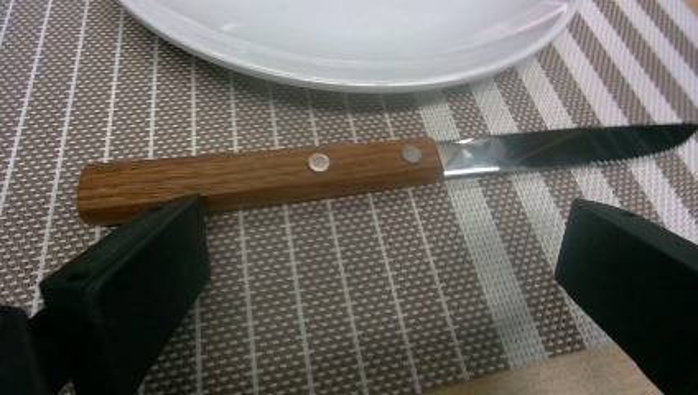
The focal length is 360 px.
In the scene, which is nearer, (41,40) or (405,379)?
(405,379)

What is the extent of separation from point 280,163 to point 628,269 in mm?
82

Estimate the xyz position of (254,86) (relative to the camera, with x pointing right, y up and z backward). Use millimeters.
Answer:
(-33, 39, -124)

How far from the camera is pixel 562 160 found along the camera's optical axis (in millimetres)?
119

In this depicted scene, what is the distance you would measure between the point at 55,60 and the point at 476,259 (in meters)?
0.154

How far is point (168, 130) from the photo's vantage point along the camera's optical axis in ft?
0.371

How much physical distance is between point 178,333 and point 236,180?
0.134ft

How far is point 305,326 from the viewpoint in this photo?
0.092 meters

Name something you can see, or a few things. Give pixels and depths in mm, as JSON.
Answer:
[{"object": "striped placemat", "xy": [346, 288], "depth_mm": 97}, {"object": "white plate", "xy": [354, 40], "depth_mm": 134}, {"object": "knife", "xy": [362, 165], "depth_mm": 101}]

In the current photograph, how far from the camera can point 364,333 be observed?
92 millimetres

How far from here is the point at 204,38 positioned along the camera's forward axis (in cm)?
11.1

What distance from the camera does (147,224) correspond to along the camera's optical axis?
0.067 meters

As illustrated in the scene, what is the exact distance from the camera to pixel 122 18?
133 mm

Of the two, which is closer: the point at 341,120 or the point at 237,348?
the point at 237,348

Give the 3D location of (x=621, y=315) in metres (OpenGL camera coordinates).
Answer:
(0.055, -0.024, -0.071)

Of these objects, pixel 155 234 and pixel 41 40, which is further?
pixel 41 40

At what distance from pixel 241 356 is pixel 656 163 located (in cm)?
14.8

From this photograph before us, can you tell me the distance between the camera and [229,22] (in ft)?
0.432
